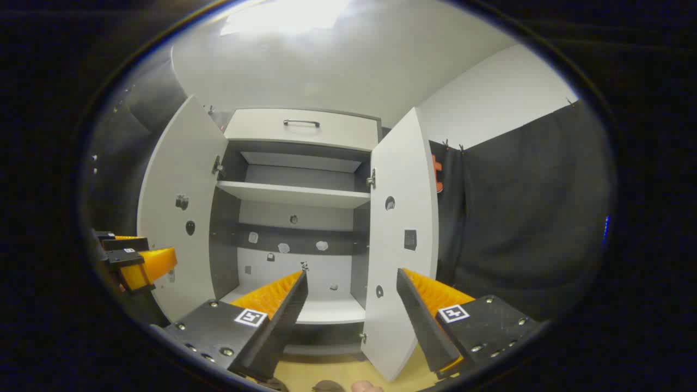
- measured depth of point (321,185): 29.7 inches
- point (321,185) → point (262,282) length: 21.7 inches
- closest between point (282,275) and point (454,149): Point (282,275)
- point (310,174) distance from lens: 29.4 inches
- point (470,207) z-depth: 36.1 inches
